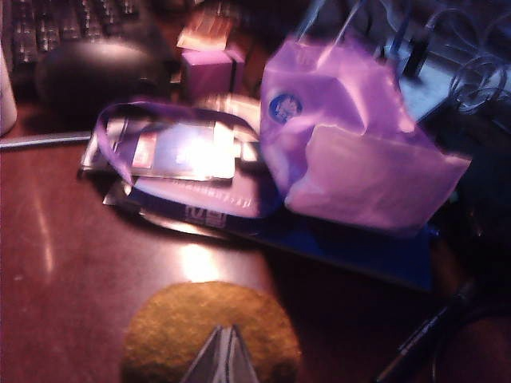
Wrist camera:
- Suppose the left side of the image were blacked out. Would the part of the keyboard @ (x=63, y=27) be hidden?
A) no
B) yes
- B) yes
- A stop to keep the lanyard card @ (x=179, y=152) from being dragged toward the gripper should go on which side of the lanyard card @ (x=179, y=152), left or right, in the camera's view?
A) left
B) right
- B) right
